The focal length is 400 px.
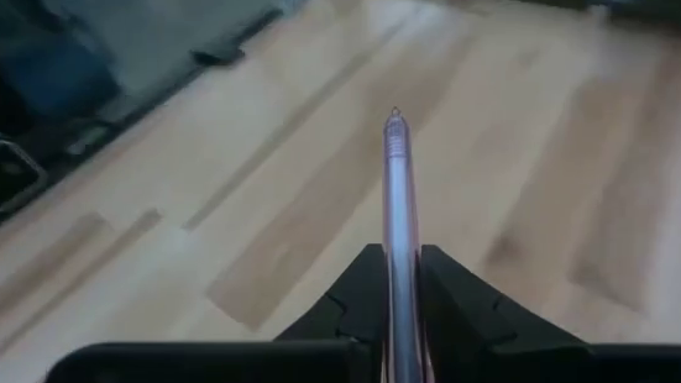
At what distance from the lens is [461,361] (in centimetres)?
6.8

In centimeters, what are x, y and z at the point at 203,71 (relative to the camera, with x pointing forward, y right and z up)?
(41.8, -14.1, 12.4)

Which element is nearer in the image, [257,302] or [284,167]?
[257,302]

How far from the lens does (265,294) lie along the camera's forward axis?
0.242m

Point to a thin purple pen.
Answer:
[398, 202]

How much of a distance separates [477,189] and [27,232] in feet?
1.086

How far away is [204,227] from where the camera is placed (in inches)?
11.17

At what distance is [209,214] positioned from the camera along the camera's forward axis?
29.1cm

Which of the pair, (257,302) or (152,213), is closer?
(257,302)

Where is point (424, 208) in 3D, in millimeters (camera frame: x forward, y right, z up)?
(264, 56, -11)

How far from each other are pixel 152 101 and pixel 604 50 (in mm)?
424

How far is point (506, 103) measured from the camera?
1.038ft

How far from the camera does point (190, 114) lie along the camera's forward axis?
373 mm

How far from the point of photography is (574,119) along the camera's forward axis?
0.293 meters

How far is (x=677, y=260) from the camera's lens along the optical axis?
0.212m

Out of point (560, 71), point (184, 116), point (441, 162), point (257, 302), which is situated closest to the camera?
point (257, 302)

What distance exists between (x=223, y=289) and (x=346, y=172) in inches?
4.58

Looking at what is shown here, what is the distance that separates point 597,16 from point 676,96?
0.423 ft
